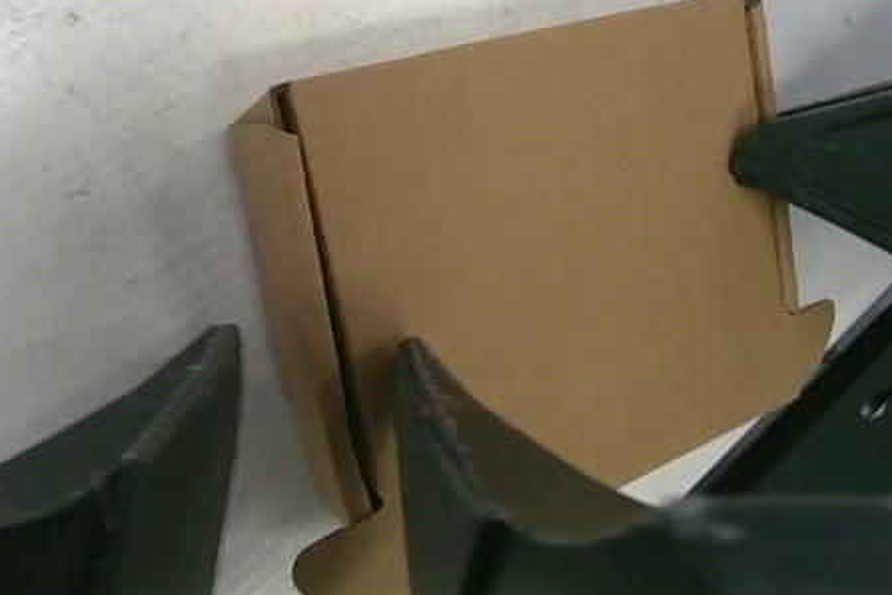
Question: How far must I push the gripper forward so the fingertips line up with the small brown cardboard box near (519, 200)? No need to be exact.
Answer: 3 centimetres

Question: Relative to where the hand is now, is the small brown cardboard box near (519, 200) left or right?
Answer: Right

